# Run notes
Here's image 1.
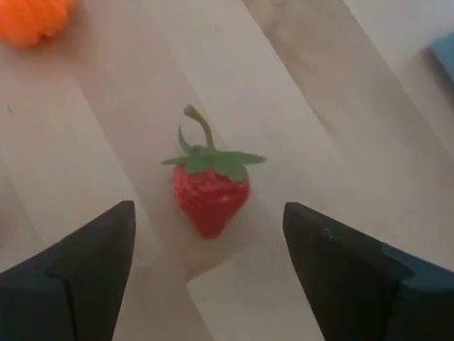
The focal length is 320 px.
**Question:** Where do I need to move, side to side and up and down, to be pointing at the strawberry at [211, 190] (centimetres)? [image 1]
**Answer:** 0.1 left, 0.5 up

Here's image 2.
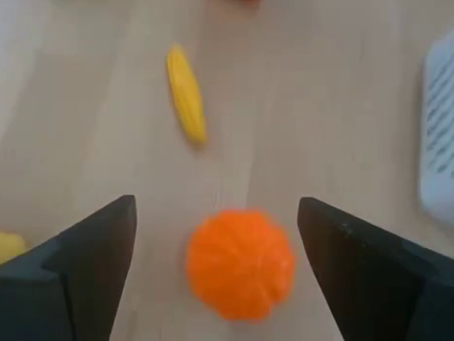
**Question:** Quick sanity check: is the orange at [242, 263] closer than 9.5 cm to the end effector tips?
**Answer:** Yes.

